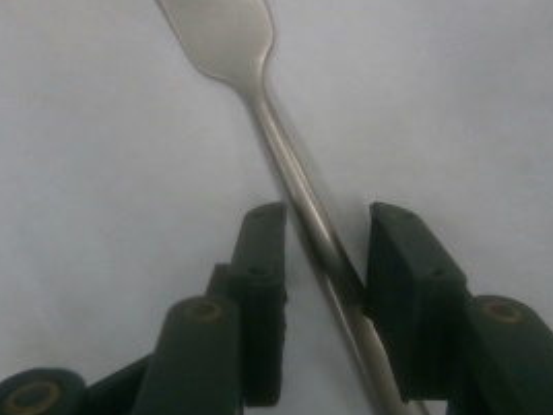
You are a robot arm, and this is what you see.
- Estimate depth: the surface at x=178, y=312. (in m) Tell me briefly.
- In camera coordinates, the surface at x=178, y=312 has a depth of 0.068 m.
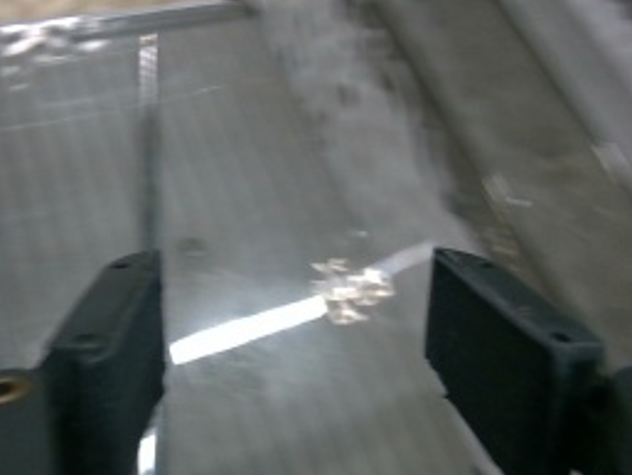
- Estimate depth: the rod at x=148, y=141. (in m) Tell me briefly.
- In camera coordinates, the rod at x=148, y=141 has a depth of 0.223 m.
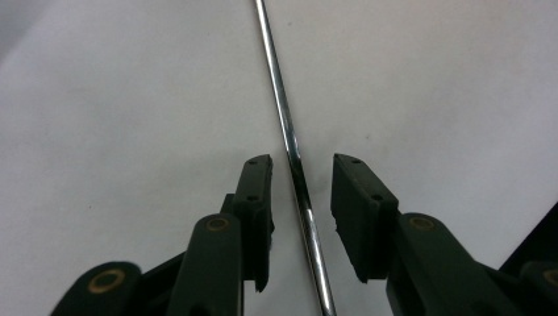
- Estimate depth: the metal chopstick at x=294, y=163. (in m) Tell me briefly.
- In camera coordinates, the metal chopstick at x=294, y=163 has a depth of 0.121 m.
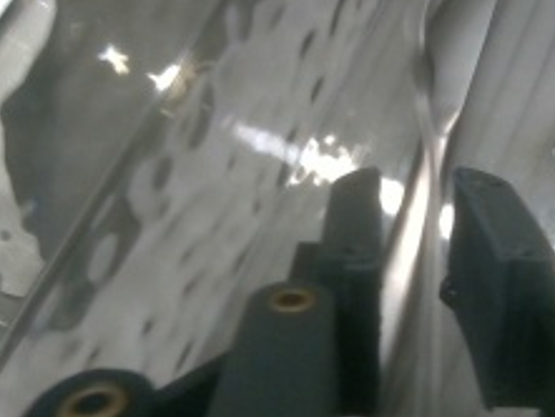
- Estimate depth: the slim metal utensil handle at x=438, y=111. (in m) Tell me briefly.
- In camera coordinates, the slim metal utensil handle at x=438, y=111 has a depth of 0.167 m.
